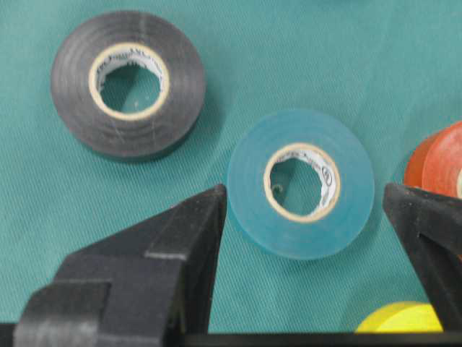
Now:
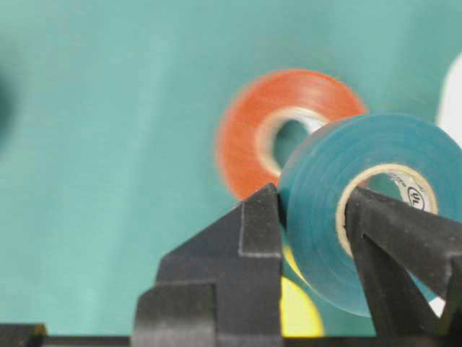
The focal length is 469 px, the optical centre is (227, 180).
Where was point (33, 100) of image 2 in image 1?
[247, 114]
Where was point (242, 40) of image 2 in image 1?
[440, 91]
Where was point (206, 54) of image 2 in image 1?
[406, 99]
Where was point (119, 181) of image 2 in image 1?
[314, 203]
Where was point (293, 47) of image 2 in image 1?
out of view
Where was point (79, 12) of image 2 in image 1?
[297, 43]
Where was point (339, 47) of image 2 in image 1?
out of view
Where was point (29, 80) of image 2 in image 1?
[246, 95]
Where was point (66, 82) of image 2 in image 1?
[278, 102]
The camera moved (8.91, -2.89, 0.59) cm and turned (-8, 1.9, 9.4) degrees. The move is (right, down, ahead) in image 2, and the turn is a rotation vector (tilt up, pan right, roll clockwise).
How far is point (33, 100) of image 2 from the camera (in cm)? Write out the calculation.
Match in image 1: (247, 114)
Lens distortion: small
With the camera's turn undone = (247, 114) rotated by (8, -1.9, -9.4) degrees = (215, 45)
Parallax in x = 215 - 33 = 182 px
Pixels from centre = 215 - 227 = -12 px
Depth = (focal length × move right - pixels from centre × move ahead) / parallax = (469 × 8.91 - (-12) × 0.59) / 182 = (4178.79 - (-7.08)) / 182 = 4185.87 / 182 = 23.0 cm
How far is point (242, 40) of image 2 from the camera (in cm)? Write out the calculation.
Match in image 1: (440, 91)
Lens distortion: small
With the camera's turn undone = (440, 91) rotated by (8, -1.9, -9.4) degrees = (407, -11)
Parallax in x = 407 - 242 = 165 px
Pixels from centre = 407 - 227 = 180 px
Depth = (focal length × move right - pixels from centre × move ahead) / parallax = (469 × 8.91 - 180 × 0.59) / 165 = (4178.79 - 106.2) / 165 = 4072.59 / 165 = 24.7 cm
